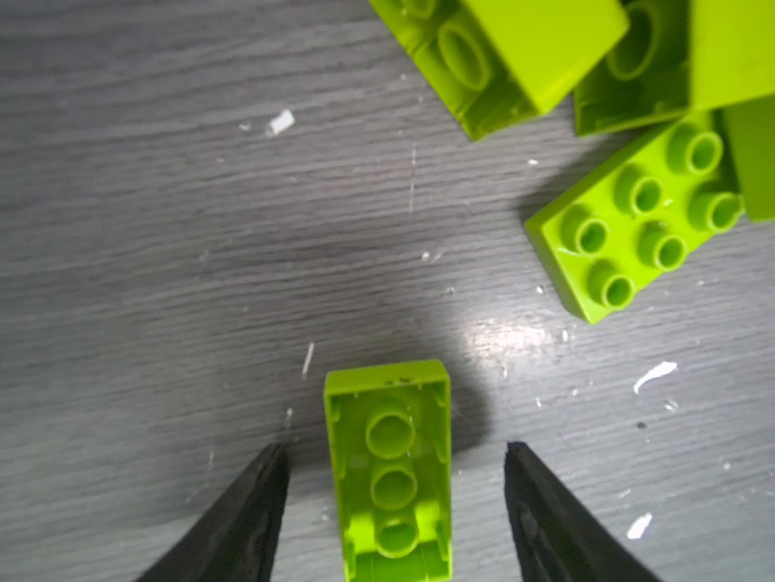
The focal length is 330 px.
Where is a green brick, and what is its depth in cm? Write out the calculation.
Pixel: (624, 227)
Opposite edges: (604, 162), (681, 264)
Size in pixels = √((681 - 604)² + (264 - 162)²) = 128 px
Physical size ≈ 3.1 cm
Depth = focal length × physical size / size in pixels = 330 × 3.1 / 128 = 8.0 cm
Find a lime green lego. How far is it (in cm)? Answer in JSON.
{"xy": [501, 55], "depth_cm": 5.2}
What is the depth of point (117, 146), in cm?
7.4
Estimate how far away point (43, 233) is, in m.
0.076
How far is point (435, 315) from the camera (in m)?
0.093
